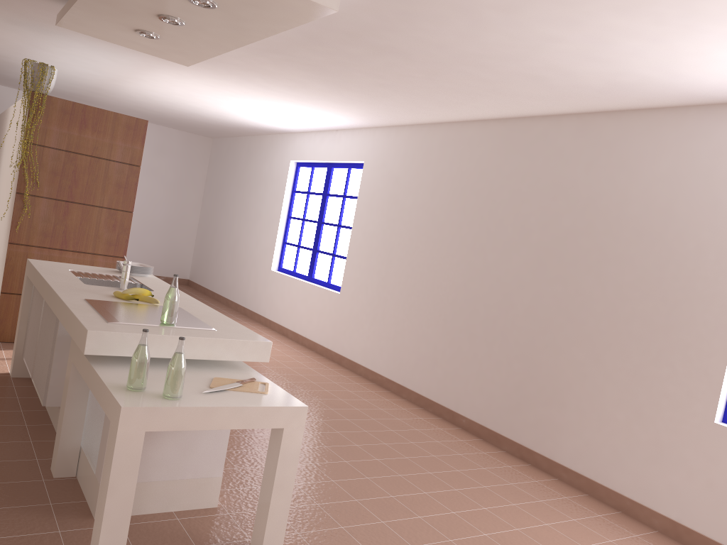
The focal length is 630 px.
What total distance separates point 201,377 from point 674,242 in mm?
2857

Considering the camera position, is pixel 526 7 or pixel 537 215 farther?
pixel 537 215

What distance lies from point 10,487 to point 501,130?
410cm

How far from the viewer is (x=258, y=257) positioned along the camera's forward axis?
851 cm

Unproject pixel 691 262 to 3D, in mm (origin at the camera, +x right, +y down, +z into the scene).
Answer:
(1918, -56, 3686)

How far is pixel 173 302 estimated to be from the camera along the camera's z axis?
2.88 m

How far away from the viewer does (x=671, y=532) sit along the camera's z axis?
3586mm

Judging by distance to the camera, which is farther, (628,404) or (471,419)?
(471,419)

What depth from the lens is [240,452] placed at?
366cm

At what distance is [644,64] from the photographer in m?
3.24

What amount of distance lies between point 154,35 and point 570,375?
3485 millimetres

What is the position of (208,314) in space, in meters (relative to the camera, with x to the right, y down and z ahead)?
(-0.83, 0.23, 3.39)

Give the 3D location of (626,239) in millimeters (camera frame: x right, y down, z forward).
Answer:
(1691, -212, 4047)

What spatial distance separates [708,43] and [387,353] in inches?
151

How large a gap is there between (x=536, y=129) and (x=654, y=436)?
92.3 inches

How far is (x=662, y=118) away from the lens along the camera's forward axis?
12.9 ft

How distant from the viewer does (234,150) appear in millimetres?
9663

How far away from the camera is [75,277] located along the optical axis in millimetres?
3815

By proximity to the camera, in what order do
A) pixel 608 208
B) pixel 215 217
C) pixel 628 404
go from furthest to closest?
pixel 215 217 > pixel 608 208 > pixel 628 404

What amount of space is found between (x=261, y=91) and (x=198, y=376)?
3728 mm

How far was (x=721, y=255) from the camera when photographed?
355 cm

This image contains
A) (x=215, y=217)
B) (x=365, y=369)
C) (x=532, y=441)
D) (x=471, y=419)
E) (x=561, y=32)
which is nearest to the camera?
(x=561, y=32)

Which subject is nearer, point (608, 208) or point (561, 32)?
point (561, 32)
